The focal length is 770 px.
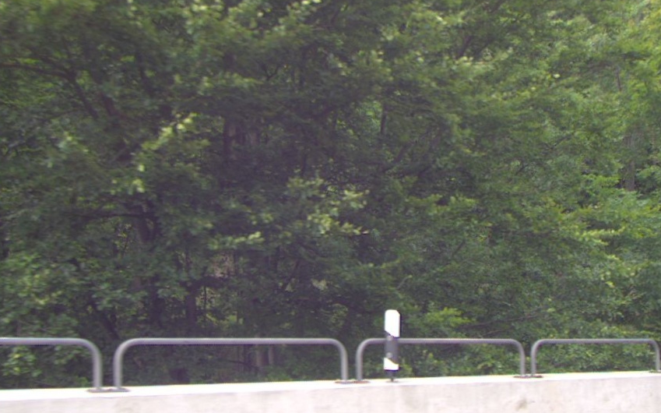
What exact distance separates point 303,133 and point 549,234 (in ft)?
16.0

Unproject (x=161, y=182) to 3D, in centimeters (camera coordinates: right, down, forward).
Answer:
(-210, -28, 946)

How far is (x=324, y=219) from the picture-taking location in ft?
28.7

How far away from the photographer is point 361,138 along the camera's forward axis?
12.3m

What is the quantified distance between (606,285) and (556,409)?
225 inches

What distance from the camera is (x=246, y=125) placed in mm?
9152

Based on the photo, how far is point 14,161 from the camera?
8696mm

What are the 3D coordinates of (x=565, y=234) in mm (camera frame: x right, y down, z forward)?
(3821, 470, 12967)

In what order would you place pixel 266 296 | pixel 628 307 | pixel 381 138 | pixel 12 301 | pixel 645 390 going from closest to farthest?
1. pixel 12 301
2. pixel 645 390
3. pixel 381 138
4. pixel 266 296
5. pixel 628 307

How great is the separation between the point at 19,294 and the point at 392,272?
562 cm

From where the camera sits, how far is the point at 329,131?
10.6m

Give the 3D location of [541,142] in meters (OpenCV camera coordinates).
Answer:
(5.40, -1.51, 20.70)

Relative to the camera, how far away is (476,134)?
12.4 metres

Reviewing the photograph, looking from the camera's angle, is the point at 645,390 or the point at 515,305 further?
the point at 515,305

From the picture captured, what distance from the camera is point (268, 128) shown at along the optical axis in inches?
364

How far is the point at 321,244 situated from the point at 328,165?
5378 millimetres

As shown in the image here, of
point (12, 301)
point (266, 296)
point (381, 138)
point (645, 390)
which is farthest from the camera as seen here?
point (266, 296)

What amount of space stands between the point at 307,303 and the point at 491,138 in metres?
4.50

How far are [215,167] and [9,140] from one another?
3.20 metres

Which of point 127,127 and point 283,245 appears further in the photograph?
point 283,245

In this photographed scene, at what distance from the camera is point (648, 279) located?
18.6 metres

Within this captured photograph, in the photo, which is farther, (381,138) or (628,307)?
(628,307)

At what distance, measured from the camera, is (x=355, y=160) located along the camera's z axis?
12.2 m
